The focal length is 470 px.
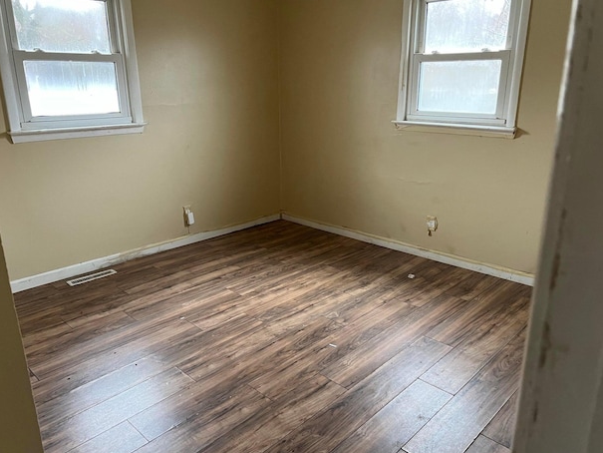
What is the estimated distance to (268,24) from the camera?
416 centimetres

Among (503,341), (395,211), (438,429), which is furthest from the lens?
(395,211)

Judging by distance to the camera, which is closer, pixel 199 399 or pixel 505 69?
pixel 199 399

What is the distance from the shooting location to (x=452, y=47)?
10.6ft

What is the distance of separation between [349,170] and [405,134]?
63 cm

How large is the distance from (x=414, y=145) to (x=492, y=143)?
60 cm

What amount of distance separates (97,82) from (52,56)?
1.10 feet

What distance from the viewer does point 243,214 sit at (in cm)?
444

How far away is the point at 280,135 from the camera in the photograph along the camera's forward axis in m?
4.51

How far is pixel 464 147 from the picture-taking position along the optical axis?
3.31 metres

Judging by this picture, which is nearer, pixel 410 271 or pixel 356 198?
pixel 410 271

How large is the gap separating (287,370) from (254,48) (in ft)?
9.64

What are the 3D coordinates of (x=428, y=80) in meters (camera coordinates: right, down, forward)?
(0.93, -1.07, 3.42)

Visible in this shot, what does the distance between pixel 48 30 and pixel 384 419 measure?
304cm

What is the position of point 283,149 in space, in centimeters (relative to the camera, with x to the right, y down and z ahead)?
(-17, -75, 454)

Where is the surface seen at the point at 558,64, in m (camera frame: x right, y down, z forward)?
(1.53, -0.96, 2.78)

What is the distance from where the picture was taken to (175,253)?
151 inches

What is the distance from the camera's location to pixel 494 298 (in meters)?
3.01

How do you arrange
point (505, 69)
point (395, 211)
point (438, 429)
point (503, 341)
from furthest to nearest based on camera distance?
point (395, 211) > point (505, 69) > point (503, 341) > point (438, 429)

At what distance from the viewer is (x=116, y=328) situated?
8.80 feet

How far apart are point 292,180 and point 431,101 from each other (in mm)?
1594

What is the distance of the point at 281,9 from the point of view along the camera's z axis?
415cm

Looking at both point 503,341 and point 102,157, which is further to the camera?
point 102,157
